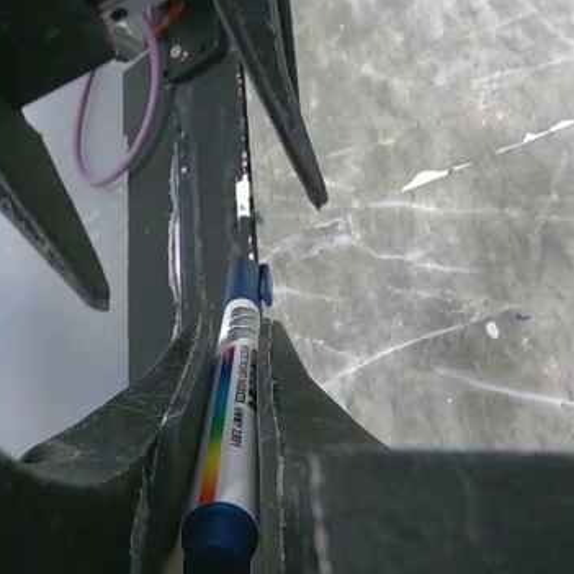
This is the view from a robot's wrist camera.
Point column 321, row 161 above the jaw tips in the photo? yes
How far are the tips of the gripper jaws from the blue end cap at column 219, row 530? 6.2 cm
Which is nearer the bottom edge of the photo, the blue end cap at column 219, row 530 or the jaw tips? the blue end cap at column 219, row 530
